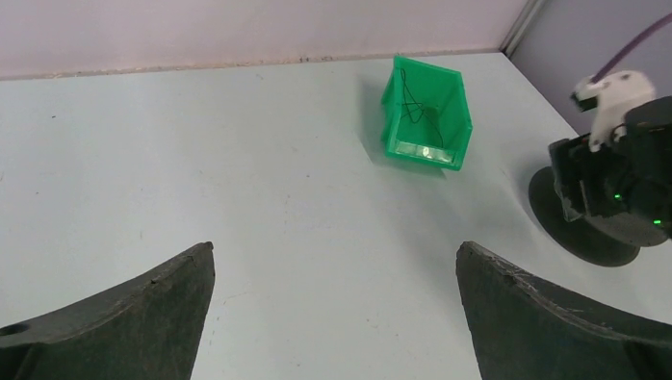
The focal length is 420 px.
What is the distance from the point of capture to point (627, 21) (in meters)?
0.766

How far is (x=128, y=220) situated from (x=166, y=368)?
0.429m

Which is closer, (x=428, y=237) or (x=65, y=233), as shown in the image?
(x=65, y=233)

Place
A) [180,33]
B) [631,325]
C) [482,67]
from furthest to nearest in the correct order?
[482,67]
[180,33]
[631,325]

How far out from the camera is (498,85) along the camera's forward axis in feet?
2.835

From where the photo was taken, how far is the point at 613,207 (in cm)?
43.8

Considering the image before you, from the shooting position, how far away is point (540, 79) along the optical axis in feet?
3.118

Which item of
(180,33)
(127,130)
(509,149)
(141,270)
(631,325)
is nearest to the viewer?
(631,325)

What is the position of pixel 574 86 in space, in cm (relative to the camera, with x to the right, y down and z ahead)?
(50.9, -22.2, 88.0)

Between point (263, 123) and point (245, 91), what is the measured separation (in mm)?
74

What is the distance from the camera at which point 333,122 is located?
67.3cm

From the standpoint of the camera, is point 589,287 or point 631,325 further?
point 589,287

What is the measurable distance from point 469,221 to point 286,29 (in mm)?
442

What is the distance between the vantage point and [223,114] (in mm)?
628

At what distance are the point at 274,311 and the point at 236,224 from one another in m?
0.121

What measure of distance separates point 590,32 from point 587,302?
934mm

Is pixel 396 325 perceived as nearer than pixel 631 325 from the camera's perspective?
No

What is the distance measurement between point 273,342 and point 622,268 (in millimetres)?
539

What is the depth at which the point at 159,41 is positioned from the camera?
0.642m

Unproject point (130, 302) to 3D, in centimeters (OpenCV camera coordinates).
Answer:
(-4.5, 2.5, 9.0)

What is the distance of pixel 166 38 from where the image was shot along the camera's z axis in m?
0.642

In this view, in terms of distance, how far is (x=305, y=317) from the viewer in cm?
46.2

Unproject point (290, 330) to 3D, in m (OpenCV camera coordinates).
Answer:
(-0.050, 0.154, 0.451)
